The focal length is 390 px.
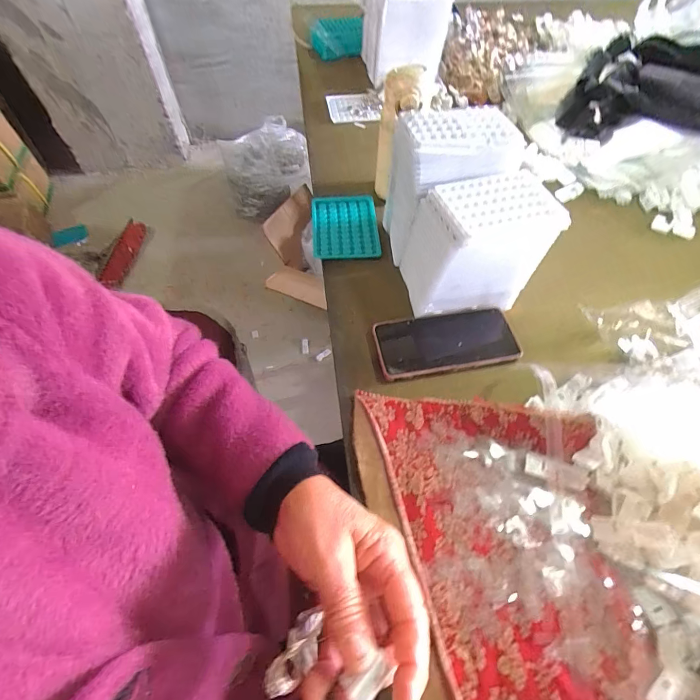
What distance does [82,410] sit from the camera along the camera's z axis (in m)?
0.214

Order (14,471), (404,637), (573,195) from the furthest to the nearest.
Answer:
(573,195), (404,637), (14,471)

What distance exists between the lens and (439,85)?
753 mm

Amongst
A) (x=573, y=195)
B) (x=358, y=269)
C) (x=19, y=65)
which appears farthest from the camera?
(x=19, y=65)

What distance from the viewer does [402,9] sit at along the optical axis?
0.652m

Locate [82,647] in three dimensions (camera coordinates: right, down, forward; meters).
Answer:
(-0.141, 0.156, 0.203)

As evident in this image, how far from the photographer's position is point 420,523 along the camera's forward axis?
13.86 inches

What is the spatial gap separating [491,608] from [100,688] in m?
0.277

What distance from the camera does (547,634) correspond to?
0.309 meters

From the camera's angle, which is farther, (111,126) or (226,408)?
(111,126)

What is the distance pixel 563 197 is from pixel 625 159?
0.204 metres

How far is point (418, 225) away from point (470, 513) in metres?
0.317

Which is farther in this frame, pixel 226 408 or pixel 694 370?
pixel 694 370

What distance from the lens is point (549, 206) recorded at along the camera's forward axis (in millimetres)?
414

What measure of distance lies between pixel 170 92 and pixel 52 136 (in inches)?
21.28

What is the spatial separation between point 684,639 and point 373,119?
32.39 inches

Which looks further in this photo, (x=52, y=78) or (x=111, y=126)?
(x=111, y=126)

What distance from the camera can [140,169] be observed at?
176.4 centimetres

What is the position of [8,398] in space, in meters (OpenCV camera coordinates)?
(-0.119, 0.017, 0.135)

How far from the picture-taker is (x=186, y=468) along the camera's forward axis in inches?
13.83

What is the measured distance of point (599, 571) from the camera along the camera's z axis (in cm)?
32.9

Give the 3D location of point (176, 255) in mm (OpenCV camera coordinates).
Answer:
(-680, -373, 1514)

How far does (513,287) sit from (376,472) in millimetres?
275
